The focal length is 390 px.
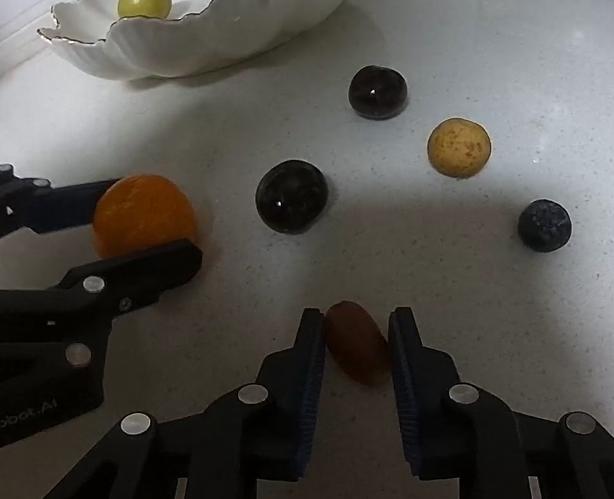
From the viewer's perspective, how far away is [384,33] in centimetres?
23.3

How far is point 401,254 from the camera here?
14.7 centimetres

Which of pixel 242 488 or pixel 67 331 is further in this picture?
pixel 67 331

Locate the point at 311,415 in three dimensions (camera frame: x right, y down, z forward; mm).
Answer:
(0, 37, 82)

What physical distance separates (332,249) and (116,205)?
0.087 meters

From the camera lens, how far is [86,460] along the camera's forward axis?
58 mm

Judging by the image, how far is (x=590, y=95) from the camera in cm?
17.4

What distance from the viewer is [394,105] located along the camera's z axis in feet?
0.577

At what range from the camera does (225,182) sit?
0.182m

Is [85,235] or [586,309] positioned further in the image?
[85,235]

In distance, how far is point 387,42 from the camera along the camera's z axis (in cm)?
22.6

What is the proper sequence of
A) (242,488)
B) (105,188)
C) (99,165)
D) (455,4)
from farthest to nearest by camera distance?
(455,4) > (99,165) > (105,188) > (242,488)

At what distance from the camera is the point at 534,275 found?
5.13 inches

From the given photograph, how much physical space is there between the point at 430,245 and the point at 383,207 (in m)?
0.026

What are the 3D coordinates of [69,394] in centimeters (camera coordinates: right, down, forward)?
(-5.9, 3.6, 7.9)

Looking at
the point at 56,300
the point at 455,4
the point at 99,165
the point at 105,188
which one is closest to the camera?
the point at 56,300

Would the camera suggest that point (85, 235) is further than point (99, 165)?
No

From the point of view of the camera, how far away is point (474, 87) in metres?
0.190

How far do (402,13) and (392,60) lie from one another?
0.236ft

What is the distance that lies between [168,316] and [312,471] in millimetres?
81

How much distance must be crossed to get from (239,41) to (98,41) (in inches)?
3.32

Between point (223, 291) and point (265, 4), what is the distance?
0.467ft

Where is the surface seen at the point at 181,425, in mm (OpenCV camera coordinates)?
(-27, 38, 75)
